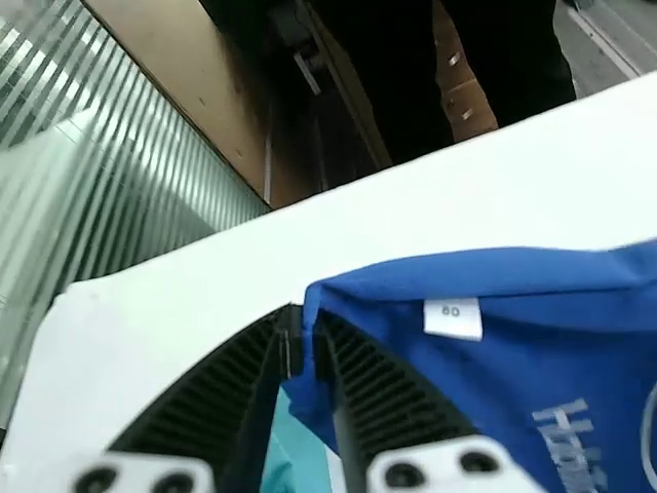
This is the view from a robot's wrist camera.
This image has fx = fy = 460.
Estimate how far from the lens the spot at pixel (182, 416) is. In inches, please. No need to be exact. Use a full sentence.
The camera's distance to the spot at pixel (182, 416) comes out to 3in.

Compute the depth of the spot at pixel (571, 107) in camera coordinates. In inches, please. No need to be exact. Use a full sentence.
The camera's distance to the spot at pixel (571, 107) comes out to 17in.

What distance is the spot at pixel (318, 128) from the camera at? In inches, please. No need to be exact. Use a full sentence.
Looking through the camera, the spot at pixel (318, 128) is about 67in away.

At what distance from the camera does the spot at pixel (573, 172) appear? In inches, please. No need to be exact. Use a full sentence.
Judging by eye, the spot at pixel (573, 172) is 16in from the camera.

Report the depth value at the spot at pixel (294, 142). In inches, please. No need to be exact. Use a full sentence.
The camera is separated from the spot at pixel (294, 142) by 63in.

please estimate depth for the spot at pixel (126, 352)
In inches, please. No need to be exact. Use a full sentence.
Relative to the camera, the spot at pixel (126, 352) sits at a depth of 19in.

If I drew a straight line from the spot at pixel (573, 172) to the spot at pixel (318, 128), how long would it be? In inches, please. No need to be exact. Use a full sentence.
The direct distance between the spot at pixel (573, 172) and the spot at pixel (318, 128) works out to 55in.

